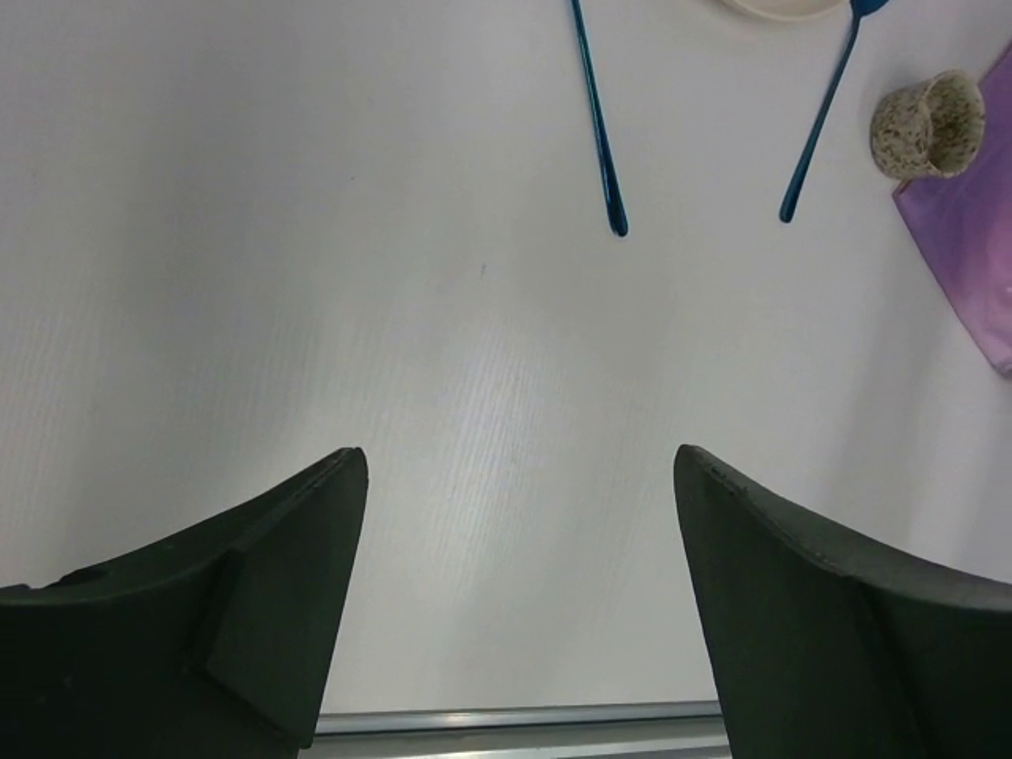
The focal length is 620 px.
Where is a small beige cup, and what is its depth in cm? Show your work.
Pixel: (925, 125)
Edge pixels: (925, 83), (931, 176)
Size in the image = √((931 − 925)² + (176 − 83)²) = 93 px
Actual size ≈ 6.4 cm
Depth = focal length × actual size / size in the image = 620 × 6.4 / 93 = 42.7 cm
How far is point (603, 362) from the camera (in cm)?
39.2
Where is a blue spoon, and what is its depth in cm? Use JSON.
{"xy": [796, 185], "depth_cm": 43.5}
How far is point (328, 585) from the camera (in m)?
0.120
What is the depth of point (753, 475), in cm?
45.5
